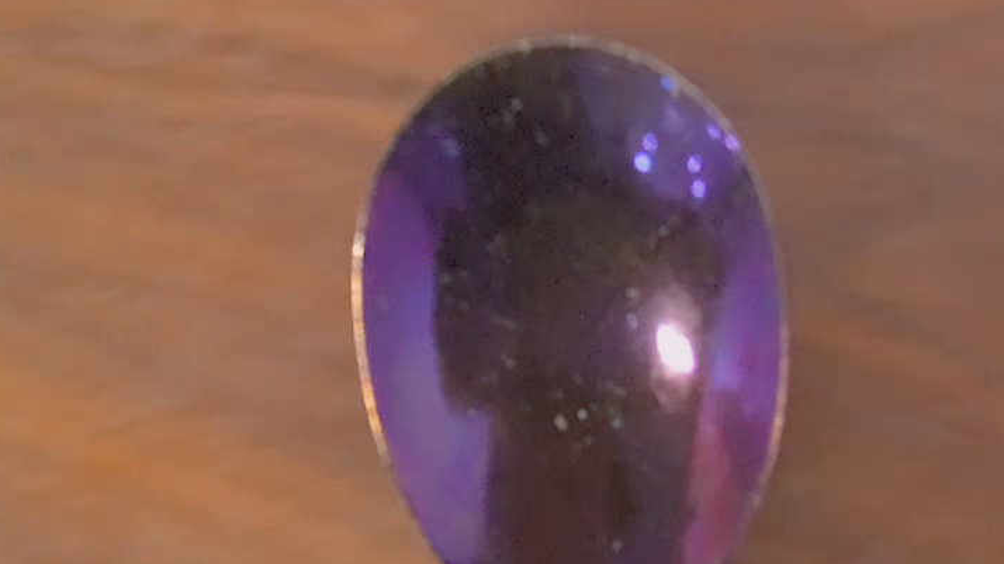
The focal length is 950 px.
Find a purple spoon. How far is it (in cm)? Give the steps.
Location: (567, 251)
Edges: (399, 482), (778, 435)
Size in pixels = sqrt((778 - 399)^2 + (482 - 435)^2) = 382 px
Actual size: about 3.4 cm
Distance from the camera = focal length * actual size / size in pixels = 950 * 3.4 / 382 = 8.5 cm
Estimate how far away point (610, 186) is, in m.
0.080
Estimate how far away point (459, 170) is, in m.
0.081
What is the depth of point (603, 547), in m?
0.084
